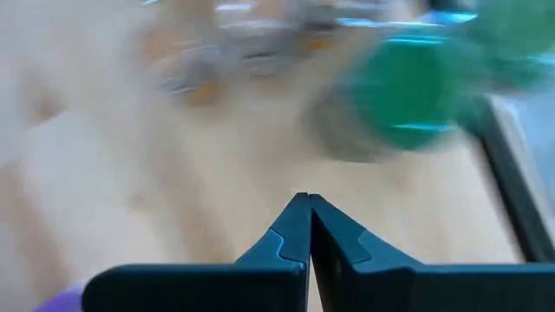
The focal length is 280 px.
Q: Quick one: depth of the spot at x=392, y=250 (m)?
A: 0.063 m
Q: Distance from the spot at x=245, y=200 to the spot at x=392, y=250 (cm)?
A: 14.8 cm
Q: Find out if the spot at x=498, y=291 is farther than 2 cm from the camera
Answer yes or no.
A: yes
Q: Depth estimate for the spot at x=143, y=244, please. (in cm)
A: 24.3 cm
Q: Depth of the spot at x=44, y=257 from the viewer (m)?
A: 0.239 m
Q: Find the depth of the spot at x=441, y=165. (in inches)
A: 8.2 in
